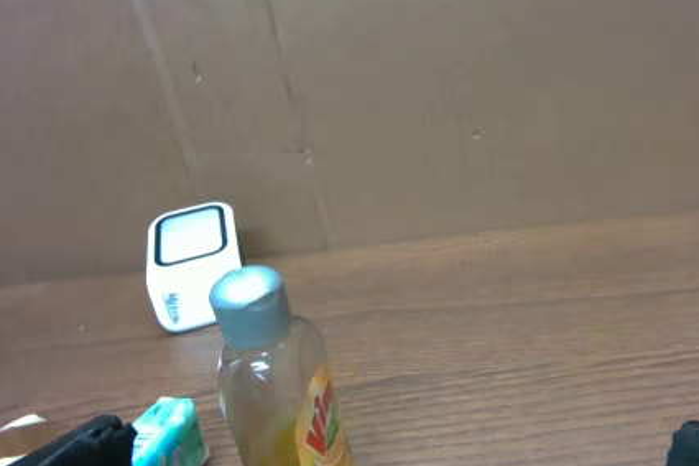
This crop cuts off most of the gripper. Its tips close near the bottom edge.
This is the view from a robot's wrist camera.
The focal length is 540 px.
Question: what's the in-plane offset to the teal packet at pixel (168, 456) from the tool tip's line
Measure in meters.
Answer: 0.150 to the left / 0.175 down

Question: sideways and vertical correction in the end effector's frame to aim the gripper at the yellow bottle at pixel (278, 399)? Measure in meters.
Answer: 0.059 to the left / 0.083 down

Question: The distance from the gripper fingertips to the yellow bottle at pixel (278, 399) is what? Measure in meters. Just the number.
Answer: 0.150

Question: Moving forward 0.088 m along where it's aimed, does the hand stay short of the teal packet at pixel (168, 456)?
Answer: yes

